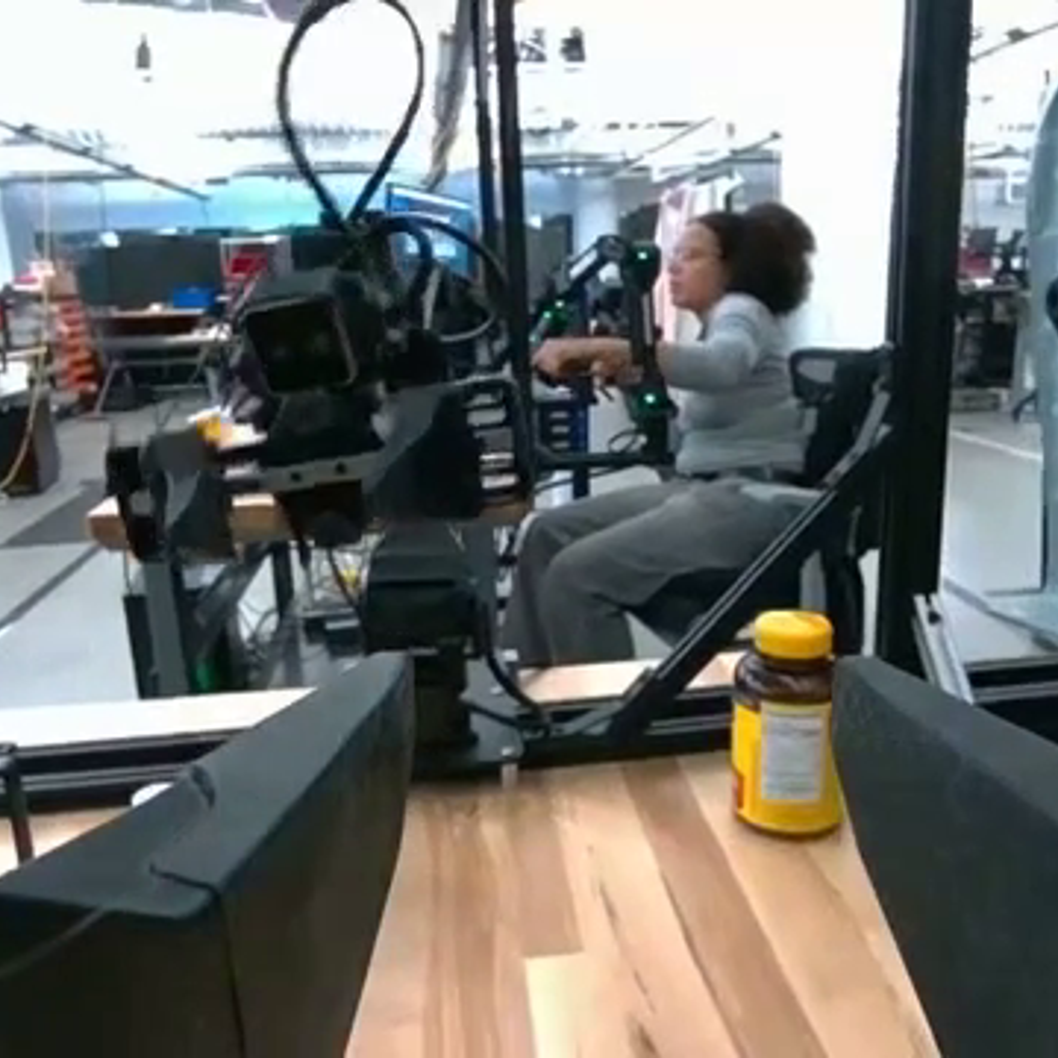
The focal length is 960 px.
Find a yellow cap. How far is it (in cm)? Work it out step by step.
Location: (794, 630)
Edges: (756, 636), (833, 636)
Apparent size = 833 - 756 = 77 px
Actual size ≈ 4.6 cm
Depth = focal length · actual size / apparent size = 960 · 4.6 / 77 = 57.4 cm
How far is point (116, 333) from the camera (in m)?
4.92
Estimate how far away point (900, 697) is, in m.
0.09
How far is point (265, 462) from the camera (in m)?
0.43
